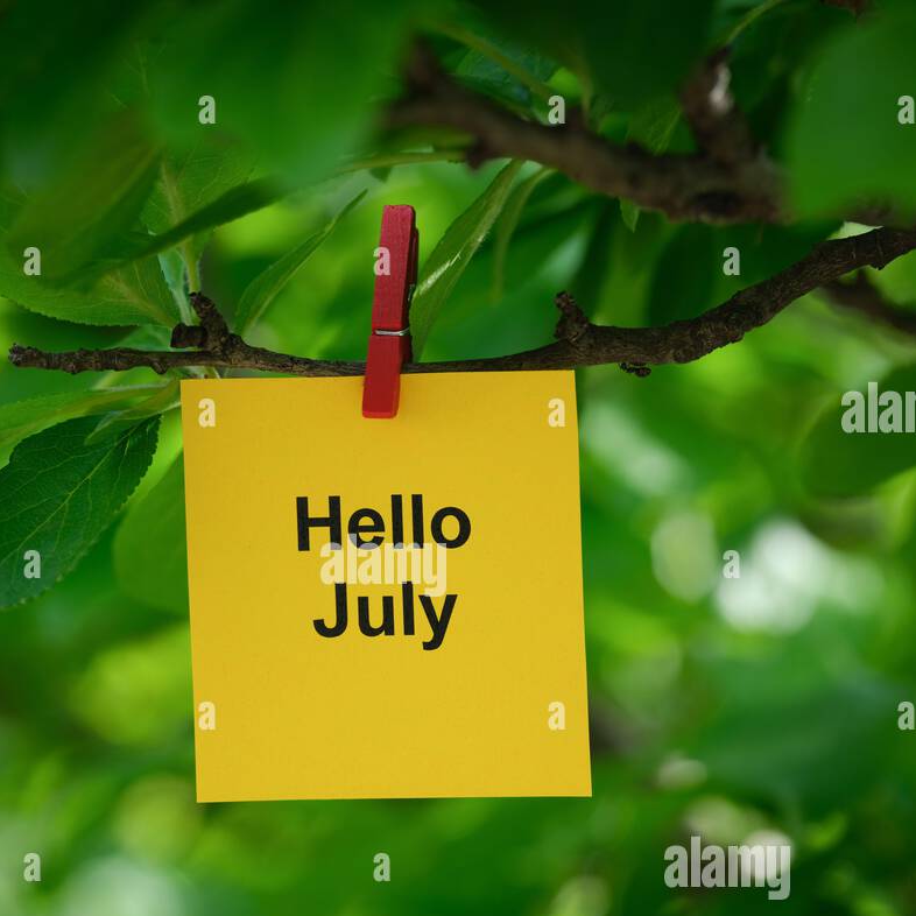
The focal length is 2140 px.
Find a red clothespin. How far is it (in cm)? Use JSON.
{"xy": [392, 312], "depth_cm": 37.8}
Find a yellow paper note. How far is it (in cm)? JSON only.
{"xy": [385, 587], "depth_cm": 39.4}
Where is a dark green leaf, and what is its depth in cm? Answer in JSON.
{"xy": [44, 511], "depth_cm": 37.1}
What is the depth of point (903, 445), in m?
0.501
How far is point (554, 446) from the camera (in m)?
0.388
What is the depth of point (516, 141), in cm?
32.4
